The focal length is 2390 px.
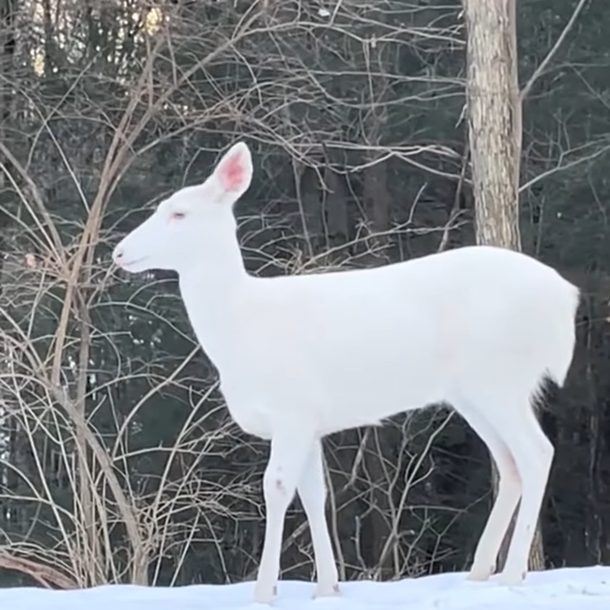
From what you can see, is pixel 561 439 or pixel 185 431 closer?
pixel 185 431

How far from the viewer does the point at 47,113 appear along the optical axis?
1114cm

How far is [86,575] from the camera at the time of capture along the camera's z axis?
30.6 ft

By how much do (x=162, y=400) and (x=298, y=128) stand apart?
5.15 feet

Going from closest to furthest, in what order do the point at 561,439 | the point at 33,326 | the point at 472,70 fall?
1. the point at 472,70
2. the point at 33,326
3. the point at 561,439

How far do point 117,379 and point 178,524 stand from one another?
30.3 inches

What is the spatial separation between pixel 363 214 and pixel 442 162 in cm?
50

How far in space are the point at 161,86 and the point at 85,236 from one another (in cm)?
108

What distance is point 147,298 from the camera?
11547 mm

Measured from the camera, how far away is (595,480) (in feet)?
42.2

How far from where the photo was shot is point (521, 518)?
4.29 metres

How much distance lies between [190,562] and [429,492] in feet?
4.86

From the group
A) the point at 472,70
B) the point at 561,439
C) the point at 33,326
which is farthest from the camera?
the point at 561,439

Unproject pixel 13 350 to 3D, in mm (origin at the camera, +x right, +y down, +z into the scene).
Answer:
(-1177, 183, 9664)

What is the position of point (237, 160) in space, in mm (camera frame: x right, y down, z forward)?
(-120, -257, 4254)

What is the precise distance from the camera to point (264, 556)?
4184mm

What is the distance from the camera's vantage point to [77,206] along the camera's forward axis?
458 inches

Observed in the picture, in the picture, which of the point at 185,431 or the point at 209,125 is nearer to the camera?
the point at 185,431

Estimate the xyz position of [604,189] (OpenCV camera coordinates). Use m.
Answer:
(1.58, -0.61, 12.59)

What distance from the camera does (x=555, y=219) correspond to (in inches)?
498

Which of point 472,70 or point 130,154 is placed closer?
point 472,70

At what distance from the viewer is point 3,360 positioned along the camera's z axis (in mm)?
9773

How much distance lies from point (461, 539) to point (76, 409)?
3505 millimetres
